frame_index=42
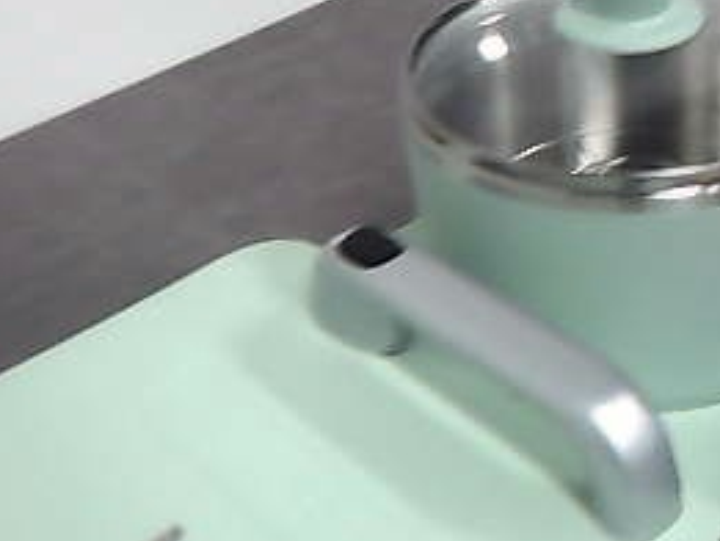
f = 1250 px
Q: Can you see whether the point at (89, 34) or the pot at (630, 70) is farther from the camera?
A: the point at (89, 34)
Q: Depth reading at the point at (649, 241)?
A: 14.6 inches
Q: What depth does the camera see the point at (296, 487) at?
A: 14.3 inches
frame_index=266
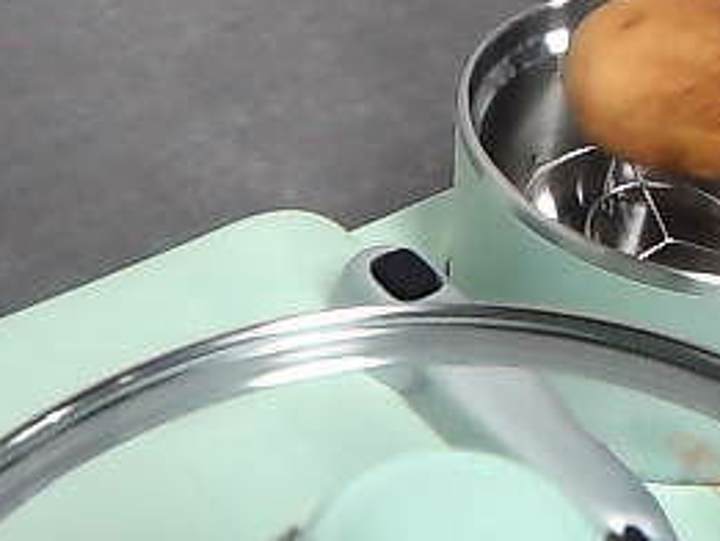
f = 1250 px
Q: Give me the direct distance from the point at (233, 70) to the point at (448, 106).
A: 4.4 inches
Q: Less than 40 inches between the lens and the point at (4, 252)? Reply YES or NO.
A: YES
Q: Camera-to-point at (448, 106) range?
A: 25.0 inches
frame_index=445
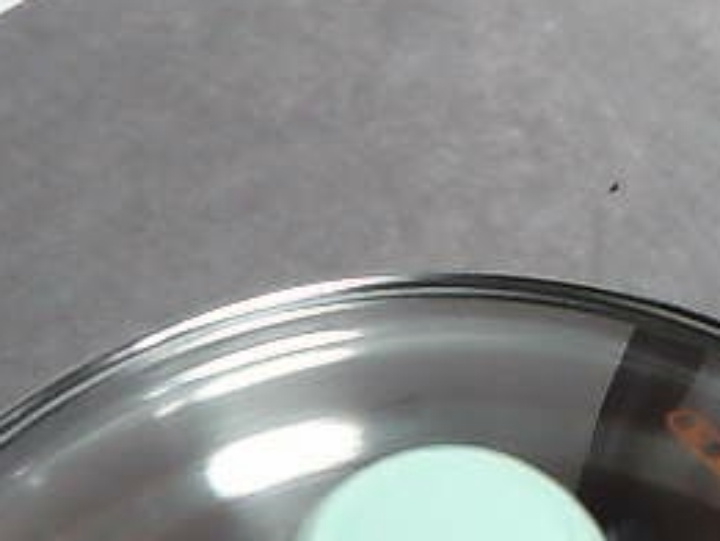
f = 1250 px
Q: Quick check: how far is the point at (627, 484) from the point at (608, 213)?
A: 10.5 inches
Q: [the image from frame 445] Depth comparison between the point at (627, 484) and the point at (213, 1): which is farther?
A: the point at (213, 1)
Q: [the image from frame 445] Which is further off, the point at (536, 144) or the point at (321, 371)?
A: the point at (536, 144)
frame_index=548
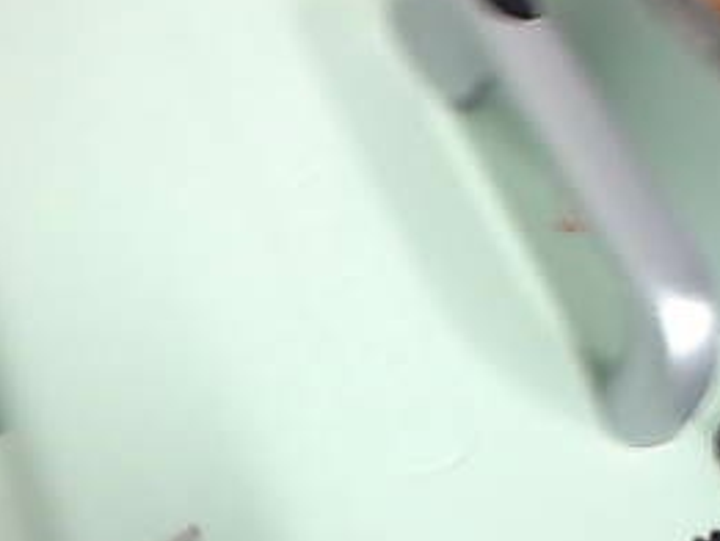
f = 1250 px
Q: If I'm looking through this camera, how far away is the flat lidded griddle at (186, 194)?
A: 11.9 inches
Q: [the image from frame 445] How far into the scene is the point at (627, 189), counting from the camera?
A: 17.9 inches
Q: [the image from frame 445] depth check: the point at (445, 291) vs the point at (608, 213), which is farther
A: the point at (608, 213)
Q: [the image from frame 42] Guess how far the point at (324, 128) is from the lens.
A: 27.9 inches
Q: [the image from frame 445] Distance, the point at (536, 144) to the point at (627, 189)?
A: 1.7 inches
